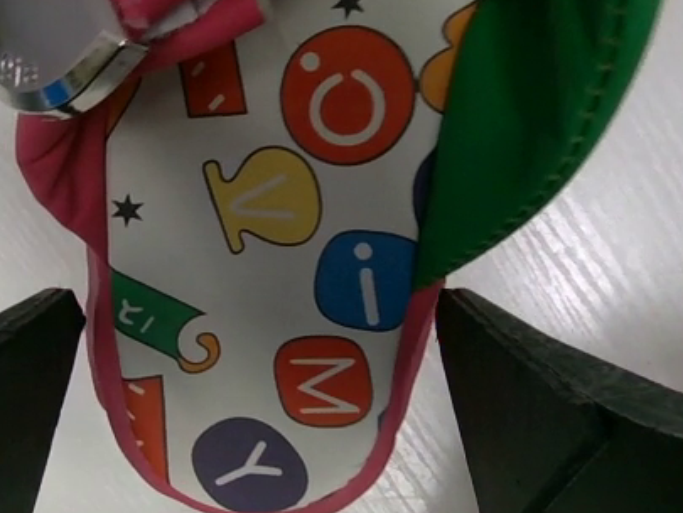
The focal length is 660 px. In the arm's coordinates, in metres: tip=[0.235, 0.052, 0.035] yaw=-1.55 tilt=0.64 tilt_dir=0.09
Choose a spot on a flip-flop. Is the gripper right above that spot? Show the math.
Flip-flop: pixel (274, 196)
Where the gripper would land: (255, 302)
Gap right in the picture ≈ 0.005 m
Gap up in the picture ≈ 0.027 m
Picture right, in the arm's axes = (cos(yaw), sin(yaw)) = (cos(-1.55), sin(-1.55)) = (0.021, -1.000)
Picture up, in the arm's axes = (-sin(yaw), cos(yaw)) = (1.000, 0.021)
Move = gap right * picture right + gap up * picture up = 0.005 * (0.021, -1.000) + 0.027 * (1.000, 0.021) = (0.027, -0.004) m
New position = tip + move = (0.235, 0.052) + (0.027, -0.004) = (0.262, 0.048) m
Length of the move = sqrt(0.027^2 + (-0.004)^2) = 0.027 m
Lined up (within 0.02 m)? 0.027 >= 0.02, so no
